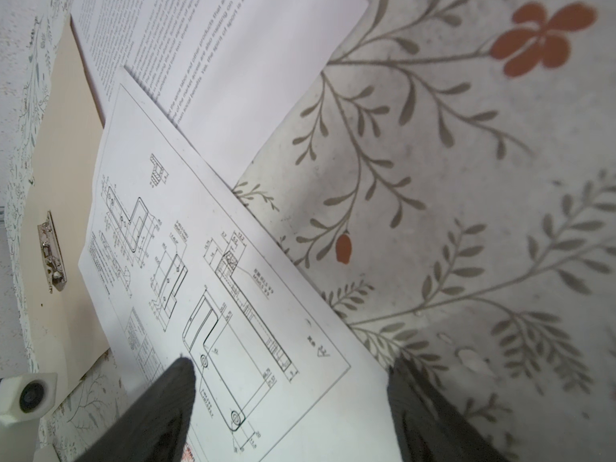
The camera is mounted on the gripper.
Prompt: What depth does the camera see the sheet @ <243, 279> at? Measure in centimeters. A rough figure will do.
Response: Roughly 14 cm from the viewpoint.

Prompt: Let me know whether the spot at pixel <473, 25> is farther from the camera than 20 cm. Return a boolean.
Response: False

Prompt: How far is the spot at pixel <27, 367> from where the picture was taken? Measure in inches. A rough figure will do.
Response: Somewhere near 23 in.

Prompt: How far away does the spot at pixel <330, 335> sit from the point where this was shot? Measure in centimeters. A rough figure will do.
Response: 12 cm, roughly.

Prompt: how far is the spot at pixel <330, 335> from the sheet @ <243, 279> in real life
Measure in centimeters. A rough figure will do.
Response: The distance is about 5 cm.

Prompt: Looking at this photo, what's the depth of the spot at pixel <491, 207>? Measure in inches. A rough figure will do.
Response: It's about 3 in away.

